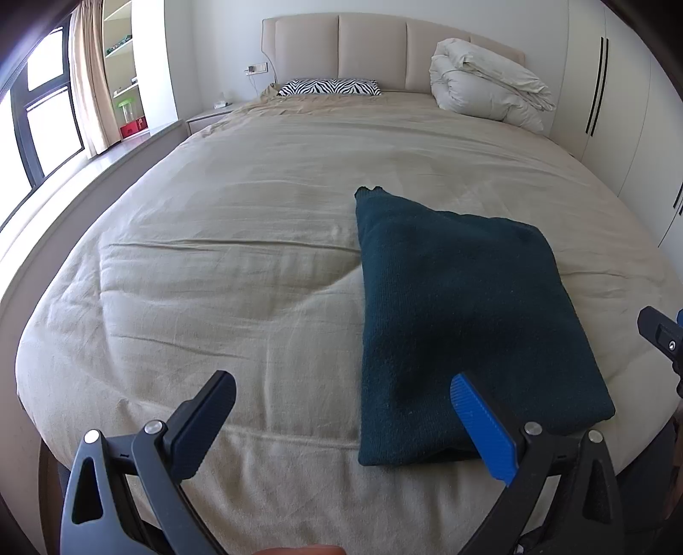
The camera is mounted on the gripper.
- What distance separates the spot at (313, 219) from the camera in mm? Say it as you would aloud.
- three hundred nineteen millimetres
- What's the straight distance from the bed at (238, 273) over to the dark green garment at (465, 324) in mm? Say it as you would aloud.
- two hundred nineteen millimetres
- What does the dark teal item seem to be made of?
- It seems to be made of soft fabric, such as knit or fleece.
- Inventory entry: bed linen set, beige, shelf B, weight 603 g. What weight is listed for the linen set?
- The listed weight is 603 g.
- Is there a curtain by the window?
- Yes, a beige curtain hangs beside the window.
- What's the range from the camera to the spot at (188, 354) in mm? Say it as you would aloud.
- one hundred ninety-seven millimetres
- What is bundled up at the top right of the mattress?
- It looks like a bundled white quilt or duvet.
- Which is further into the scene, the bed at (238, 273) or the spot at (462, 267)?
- the bed at (238, 273)
